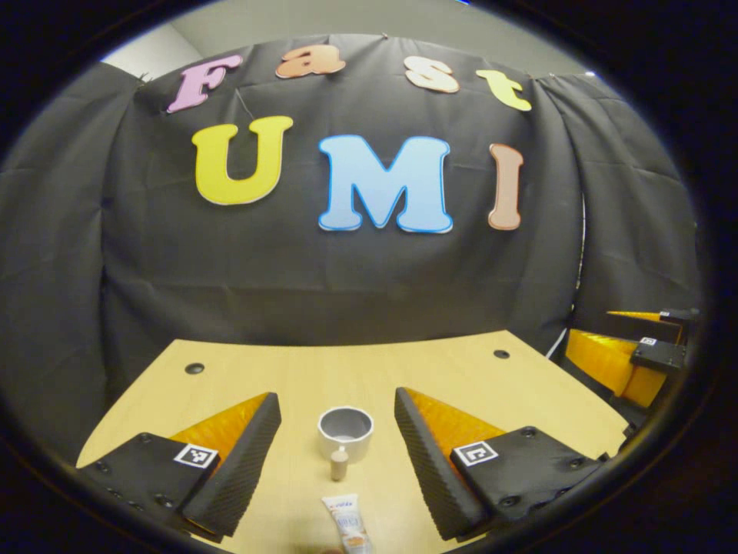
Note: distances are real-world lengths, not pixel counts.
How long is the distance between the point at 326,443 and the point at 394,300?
527 millimetres

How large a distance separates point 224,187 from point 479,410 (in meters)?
0.96

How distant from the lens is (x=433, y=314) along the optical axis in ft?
2.54

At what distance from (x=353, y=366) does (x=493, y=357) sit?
0.44 m

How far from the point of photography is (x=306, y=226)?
654mm

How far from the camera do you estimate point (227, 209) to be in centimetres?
60.6

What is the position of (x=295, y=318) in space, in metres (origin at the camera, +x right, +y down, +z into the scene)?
(-0.223, 0.144, 0.712)

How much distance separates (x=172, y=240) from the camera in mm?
593

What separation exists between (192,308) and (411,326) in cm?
74.1

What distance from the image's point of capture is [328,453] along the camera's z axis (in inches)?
10.90

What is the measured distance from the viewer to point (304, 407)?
0.42 m

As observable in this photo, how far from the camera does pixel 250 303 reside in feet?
2.24

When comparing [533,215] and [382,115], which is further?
[533,215]

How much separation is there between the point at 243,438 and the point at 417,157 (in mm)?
761

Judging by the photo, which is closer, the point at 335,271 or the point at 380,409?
the point at 380,409

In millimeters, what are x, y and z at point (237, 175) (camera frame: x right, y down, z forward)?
(-391, -358, 603)

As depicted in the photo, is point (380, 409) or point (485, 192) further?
point (485, 192)

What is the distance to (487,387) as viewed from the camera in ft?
1.67

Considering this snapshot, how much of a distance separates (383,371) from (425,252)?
1.314 ft

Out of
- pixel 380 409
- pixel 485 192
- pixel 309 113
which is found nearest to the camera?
pixel 380 409

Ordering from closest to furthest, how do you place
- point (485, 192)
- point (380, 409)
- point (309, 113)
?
point (380, 409) → point (309, 113) → point (485, 192)

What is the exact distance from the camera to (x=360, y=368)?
0.59 m

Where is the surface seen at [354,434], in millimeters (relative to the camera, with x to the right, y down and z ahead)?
(-15, 296, 326)
